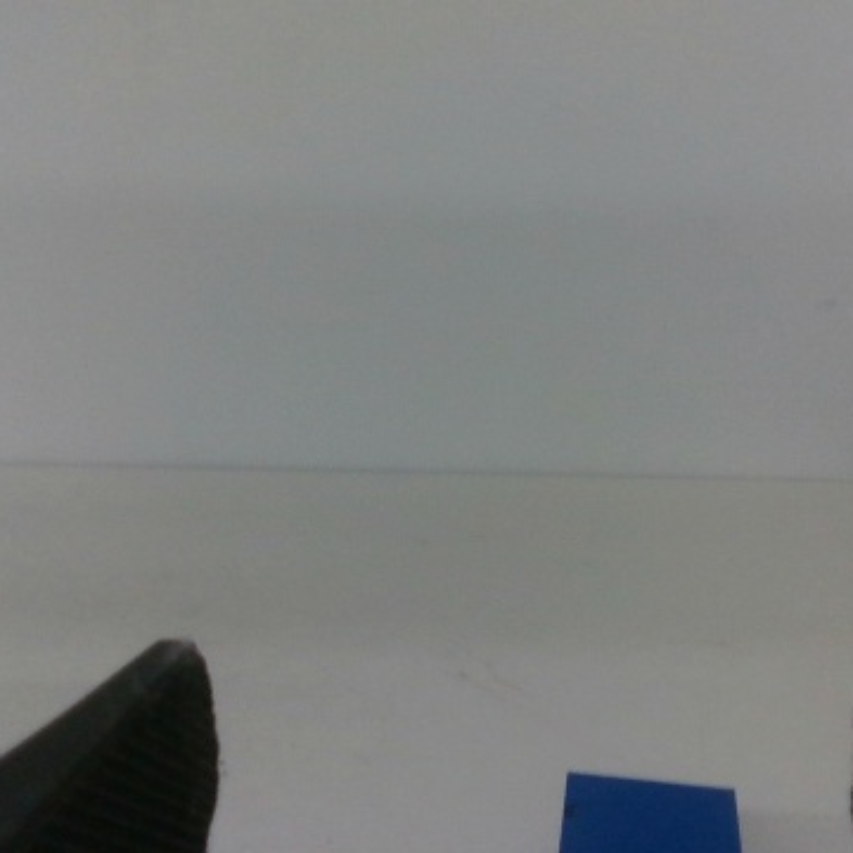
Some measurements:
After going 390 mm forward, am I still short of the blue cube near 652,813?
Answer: no
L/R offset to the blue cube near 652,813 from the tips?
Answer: It comes to 1.8 in right.
